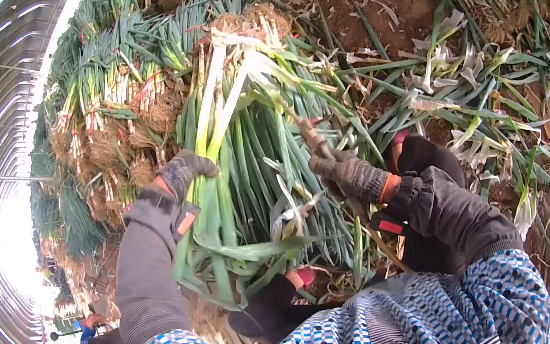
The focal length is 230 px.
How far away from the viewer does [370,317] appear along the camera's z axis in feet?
0.784

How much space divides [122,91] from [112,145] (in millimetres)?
273

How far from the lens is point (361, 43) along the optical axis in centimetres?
79.2

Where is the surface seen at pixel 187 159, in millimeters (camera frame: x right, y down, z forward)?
(-147, -22, 372)

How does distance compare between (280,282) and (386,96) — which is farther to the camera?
(386,96)

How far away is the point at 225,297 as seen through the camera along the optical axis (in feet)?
1.350

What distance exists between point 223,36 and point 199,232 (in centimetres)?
40.7

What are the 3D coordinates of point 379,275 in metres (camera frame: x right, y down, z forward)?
(0.237, 0.232, 0.450)

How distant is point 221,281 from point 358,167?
0.331 meters

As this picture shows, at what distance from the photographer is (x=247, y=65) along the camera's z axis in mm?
484

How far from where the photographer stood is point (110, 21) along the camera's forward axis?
1.061 m

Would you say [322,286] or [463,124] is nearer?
[463,124]

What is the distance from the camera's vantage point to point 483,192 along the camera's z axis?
1.872 feet

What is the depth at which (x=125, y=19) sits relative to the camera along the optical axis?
927 mm

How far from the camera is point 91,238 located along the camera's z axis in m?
1.577

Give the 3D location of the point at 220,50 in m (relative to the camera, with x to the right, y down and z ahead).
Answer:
(-0.118, -0.268, 0.451)

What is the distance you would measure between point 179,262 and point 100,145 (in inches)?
31.08

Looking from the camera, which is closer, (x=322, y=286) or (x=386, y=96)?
(x=386, y=96)

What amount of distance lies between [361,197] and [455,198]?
15.0 centimetres

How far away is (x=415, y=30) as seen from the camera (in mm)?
689

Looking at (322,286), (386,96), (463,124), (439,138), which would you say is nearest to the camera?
(463,124)

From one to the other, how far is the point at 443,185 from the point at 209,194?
0.396 meters

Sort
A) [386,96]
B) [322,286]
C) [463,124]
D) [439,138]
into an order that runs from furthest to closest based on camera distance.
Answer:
[322,286], [386,96], [439,138], [463,124]
